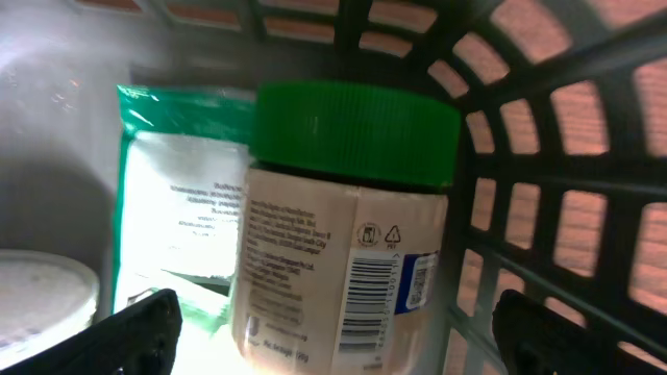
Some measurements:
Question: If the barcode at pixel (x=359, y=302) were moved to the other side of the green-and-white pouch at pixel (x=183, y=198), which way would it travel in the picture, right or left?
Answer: Left.

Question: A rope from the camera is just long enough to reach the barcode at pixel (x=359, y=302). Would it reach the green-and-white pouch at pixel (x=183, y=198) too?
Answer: No.

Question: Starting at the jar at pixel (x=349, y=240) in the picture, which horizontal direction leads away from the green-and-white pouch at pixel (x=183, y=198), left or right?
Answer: Right.

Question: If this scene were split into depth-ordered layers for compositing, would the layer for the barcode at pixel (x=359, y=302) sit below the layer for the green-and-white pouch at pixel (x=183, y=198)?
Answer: No.

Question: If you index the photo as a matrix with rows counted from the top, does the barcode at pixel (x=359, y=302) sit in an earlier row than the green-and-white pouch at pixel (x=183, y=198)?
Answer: No.

